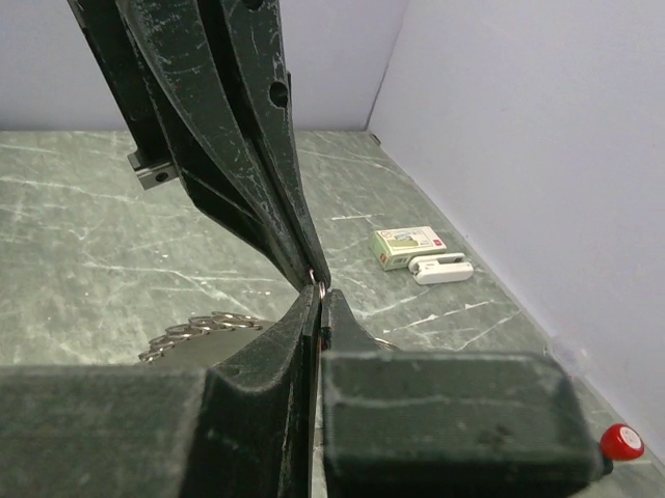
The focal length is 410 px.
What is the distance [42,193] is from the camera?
1.832 feet

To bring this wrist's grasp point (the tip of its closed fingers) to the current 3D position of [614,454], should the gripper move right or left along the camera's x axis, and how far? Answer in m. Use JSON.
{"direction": "right", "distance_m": 0.302}

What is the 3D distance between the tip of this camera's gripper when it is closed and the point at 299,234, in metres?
0.030

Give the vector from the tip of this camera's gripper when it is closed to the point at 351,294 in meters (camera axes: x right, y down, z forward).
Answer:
(0.019, 0.050, 0.419)

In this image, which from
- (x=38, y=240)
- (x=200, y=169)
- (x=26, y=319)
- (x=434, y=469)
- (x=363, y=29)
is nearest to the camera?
(x=434, y=469)

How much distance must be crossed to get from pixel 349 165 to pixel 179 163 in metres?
0.670

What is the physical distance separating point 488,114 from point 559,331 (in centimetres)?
37.1

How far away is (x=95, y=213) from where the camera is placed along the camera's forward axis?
0.559 metres

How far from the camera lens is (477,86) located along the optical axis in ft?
2.295

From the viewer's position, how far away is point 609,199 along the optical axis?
54.2 centimetres

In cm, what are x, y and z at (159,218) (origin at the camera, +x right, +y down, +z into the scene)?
(-25.9, -4.0, 58.3)

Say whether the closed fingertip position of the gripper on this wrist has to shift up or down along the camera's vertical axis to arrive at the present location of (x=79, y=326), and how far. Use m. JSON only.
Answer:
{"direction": "down", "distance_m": 0.070}

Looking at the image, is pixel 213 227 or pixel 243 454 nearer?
pixel 243 454

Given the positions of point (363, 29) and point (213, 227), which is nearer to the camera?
point (213, 227)

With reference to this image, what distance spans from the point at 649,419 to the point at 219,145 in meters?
0.658

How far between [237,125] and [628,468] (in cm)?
60.8

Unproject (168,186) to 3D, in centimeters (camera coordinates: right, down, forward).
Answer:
(-26.9, -9.4, 63.8)

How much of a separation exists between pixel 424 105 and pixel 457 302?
41.5 centimetres

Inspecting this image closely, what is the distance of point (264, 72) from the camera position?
0.480ft

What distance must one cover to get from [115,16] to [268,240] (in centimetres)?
9.6

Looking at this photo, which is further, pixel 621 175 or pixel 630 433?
pixel 621 175

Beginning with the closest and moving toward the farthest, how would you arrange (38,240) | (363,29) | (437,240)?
(38,240), (437,240), (363,29)

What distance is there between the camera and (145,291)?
0.492 meters

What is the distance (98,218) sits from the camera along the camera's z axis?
55.3cm

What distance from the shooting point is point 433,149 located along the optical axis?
0.810m

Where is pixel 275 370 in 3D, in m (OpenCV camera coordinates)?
(-0.012, 0.023, 0.075)

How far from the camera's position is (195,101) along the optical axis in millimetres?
139
